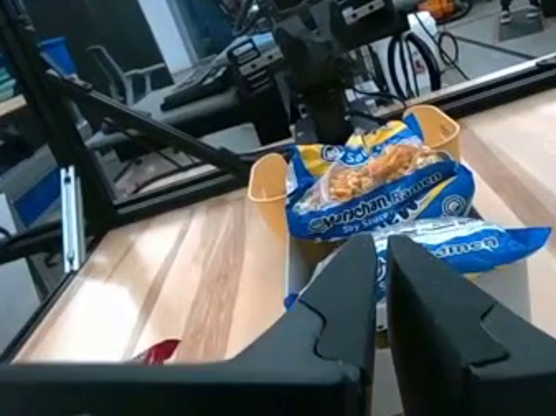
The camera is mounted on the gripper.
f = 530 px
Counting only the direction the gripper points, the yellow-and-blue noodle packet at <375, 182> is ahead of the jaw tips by 7.0 in.
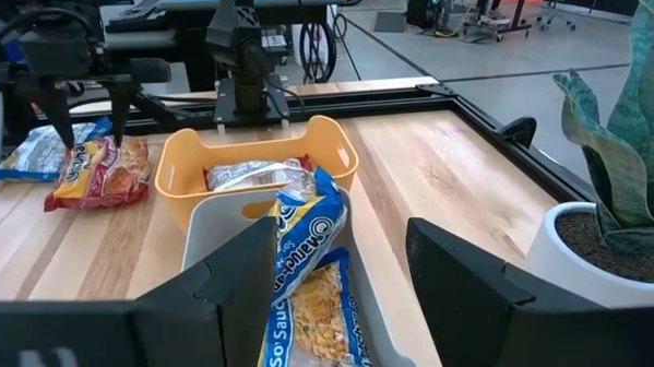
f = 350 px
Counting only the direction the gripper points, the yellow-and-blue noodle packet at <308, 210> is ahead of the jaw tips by 4.3 in.
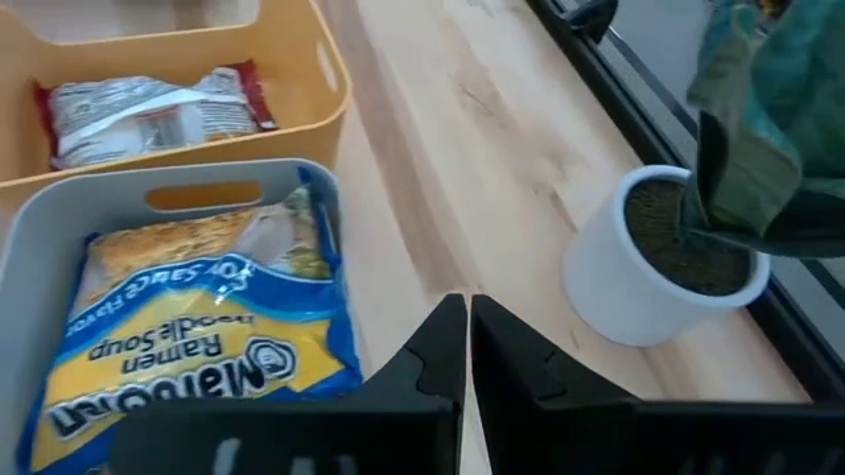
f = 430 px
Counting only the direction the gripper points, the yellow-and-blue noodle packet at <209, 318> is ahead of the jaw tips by 2.0 in.
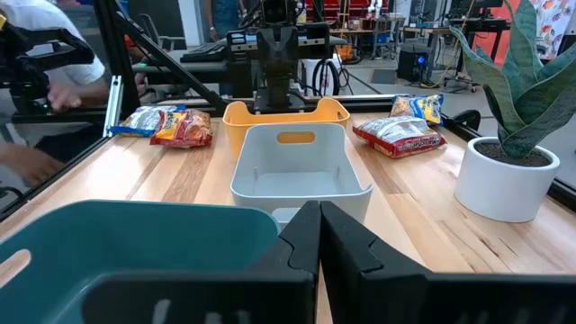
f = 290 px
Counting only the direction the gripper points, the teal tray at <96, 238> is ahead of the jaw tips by 5.5 in.
